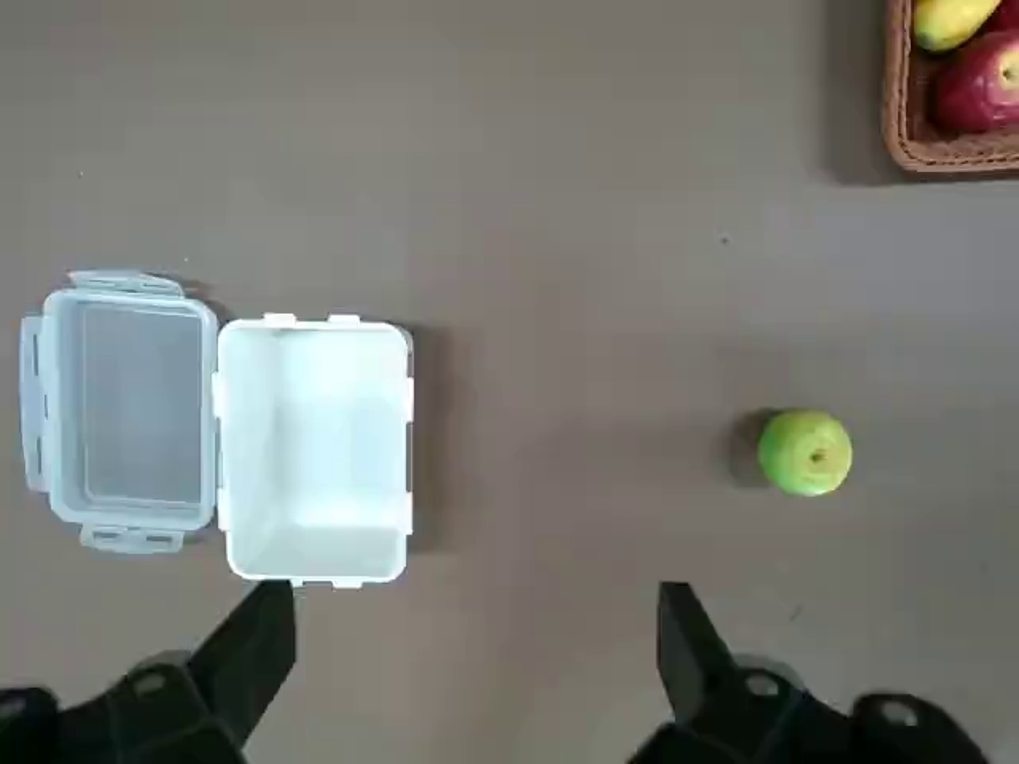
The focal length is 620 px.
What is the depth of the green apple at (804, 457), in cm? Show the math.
Physical span ≈ 8.0 cm
Edge pixels: (804, 409), (804, 495)
Span in pixels = 495 - 409 = 86 px
Depth = focal length * physical span / span in pixels = 620 * 8.0 / 86 = 57.7 cm
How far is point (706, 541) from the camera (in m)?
0.63
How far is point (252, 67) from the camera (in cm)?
54.8
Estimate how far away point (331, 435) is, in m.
0.60
